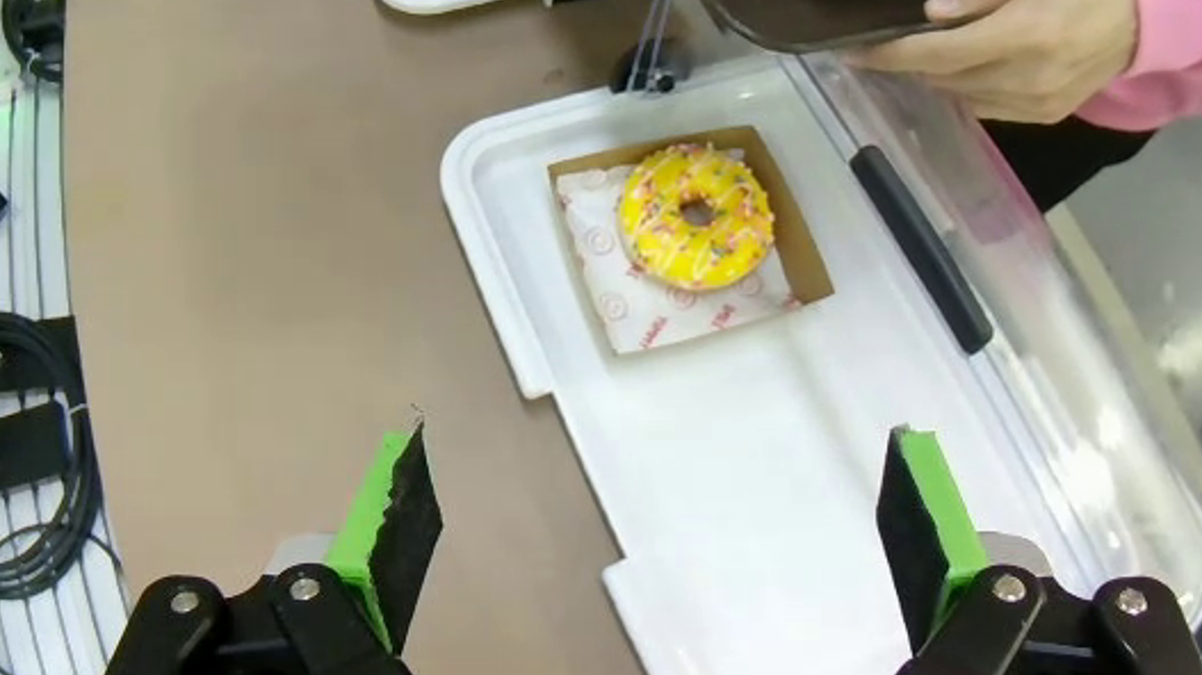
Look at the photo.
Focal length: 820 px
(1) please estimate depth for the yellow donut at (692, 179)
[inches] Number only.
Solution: 19.7
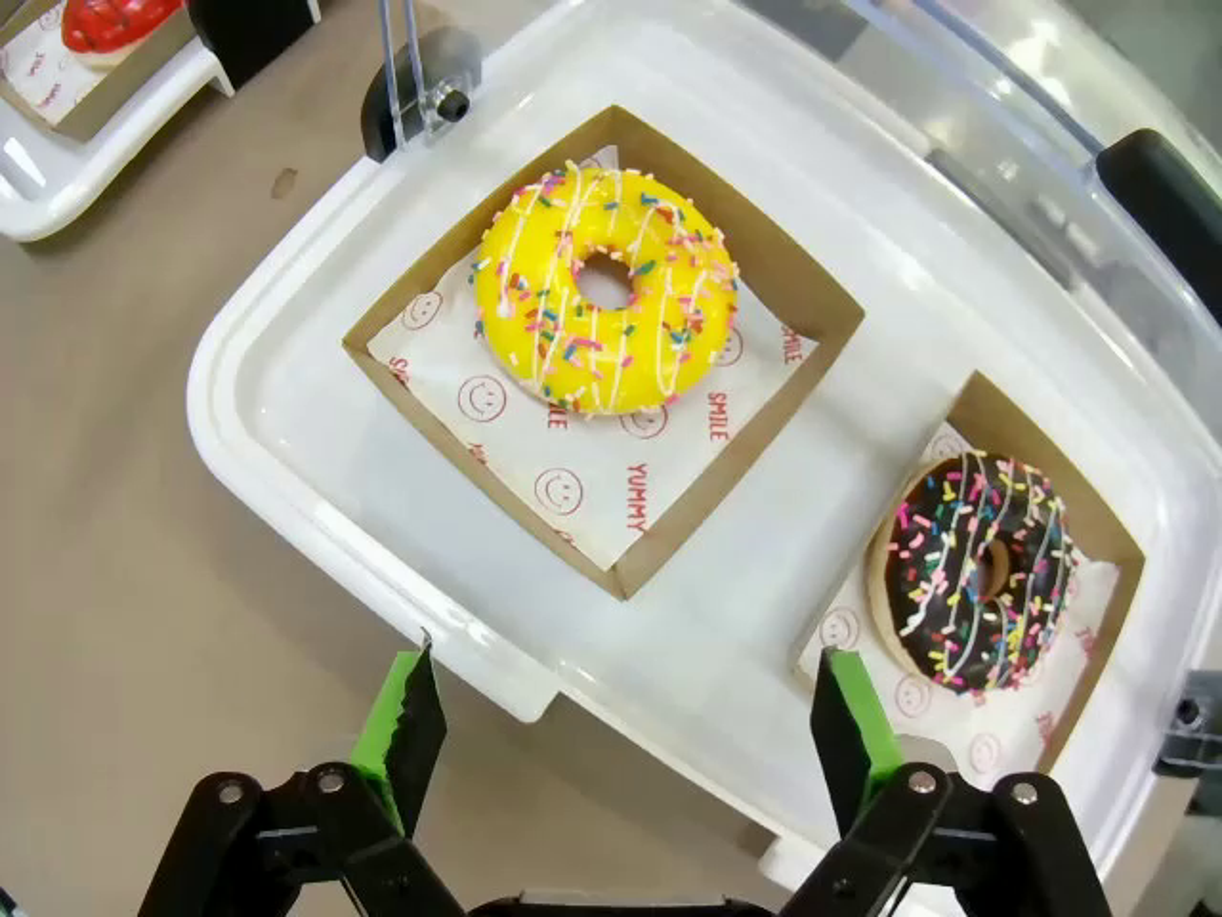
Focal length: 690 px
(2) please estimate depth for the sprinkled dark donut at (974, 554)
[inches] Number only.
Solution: 8.9
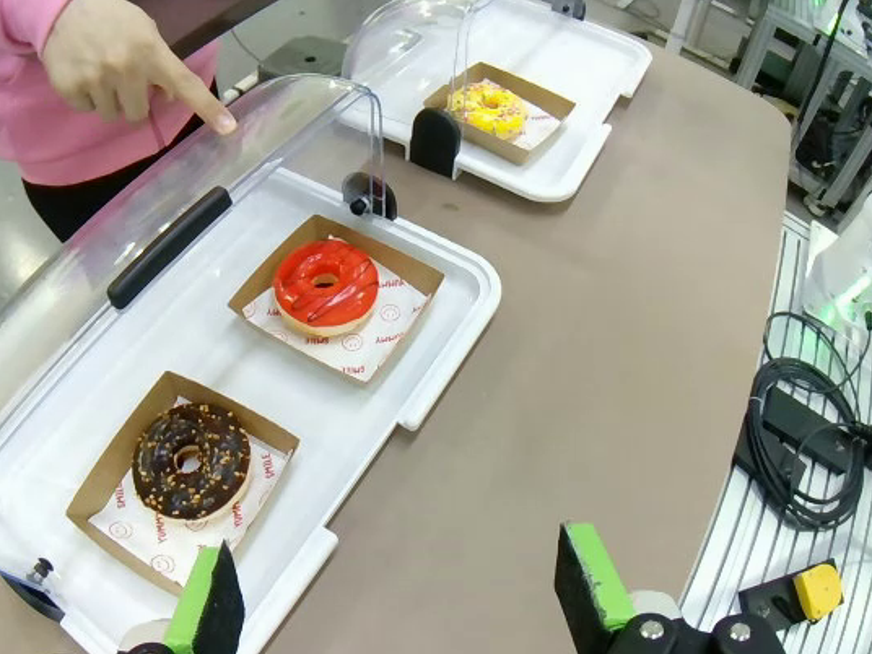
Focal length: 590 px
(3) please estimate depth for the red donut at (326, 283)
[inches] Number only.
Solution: 19.7
